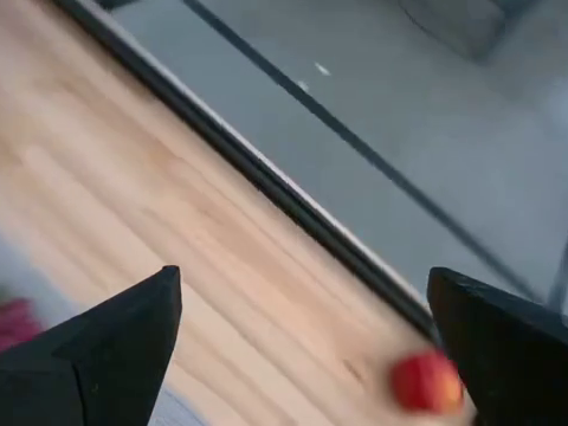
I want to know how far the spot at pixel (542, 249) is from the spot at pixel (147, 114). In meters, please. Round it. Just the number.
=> 1.86
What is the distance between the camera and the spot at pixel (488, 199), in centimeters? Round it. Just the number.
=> 175
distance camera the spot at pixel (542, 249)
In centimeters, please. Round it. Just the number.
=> 172
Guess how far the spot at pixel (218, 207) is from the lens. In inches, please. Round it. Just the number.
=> 16
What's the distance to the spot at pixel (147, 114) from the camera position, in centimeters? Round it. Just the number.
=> 43
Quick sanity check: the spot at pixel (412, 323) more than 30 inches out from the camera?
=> no
